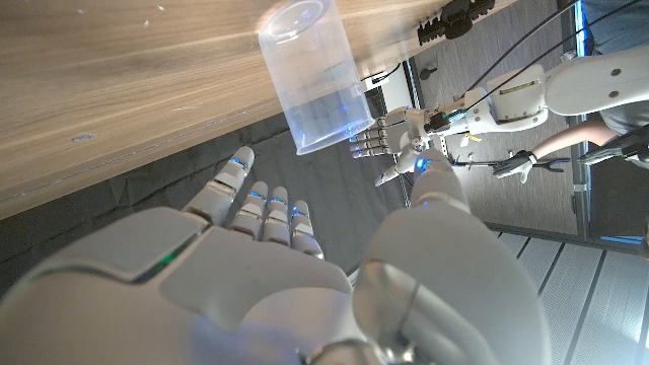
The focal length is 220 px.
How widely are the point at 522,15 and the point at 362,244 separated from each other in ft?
5.314

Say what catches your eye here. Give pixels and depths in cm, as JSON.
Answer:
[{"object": "cup", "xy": [308, 75], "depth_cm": 16.6}]

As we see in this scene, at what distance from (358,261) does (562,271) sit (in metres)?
1.470

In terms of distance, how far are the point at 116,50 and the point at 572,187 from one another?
230.8cm

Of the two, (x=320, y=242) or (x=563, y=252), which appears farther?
(x=563, y=252)

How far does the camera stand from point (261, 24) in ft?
0.556

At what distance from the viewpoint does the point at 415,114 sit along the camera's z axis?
0.414 metres

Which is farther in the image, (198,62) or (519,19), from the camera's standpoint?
(519,19)

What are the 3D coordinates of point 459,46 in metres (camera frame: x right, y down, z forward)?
(1.061, -0.995, 1.705)

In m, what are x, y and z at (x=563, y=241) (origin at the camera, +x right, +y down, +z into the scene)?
(1.841, 0.377, 1.701)

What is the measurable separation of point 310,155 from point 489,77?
5.134ft

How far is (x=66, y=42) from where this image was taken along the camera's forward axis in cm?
10.8

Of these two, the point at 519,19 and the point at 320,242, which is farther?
the point at 519,19

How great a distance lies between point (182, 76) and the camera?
19.7 cm

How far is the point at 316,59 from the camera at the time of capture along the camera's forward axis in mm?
164

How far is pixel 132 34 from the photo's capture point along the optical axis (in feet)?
0.401

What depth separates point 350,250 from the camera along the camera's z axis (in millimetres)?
1214

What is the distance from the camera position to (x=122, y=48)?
0.421 ft
